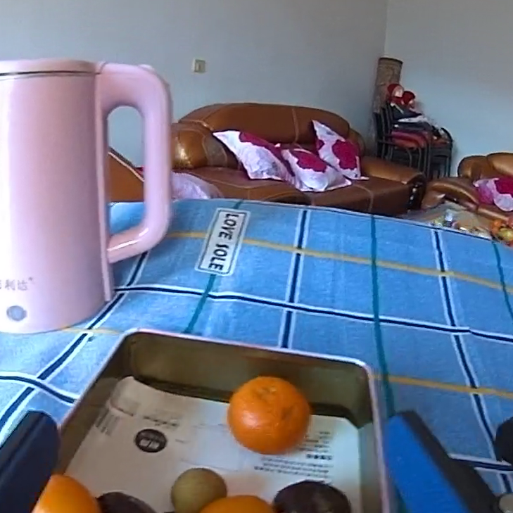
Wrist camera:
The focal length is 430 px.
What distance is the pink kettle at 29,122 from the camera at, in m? Approx. 0.270 m
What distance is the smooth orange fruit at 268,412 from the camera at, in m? Approx. 0.222 m
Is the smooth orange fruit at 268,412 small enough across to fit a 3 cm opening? No
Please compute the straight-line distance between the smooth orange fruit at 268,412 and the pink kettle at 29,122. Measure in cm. Approx. 25.2 cm
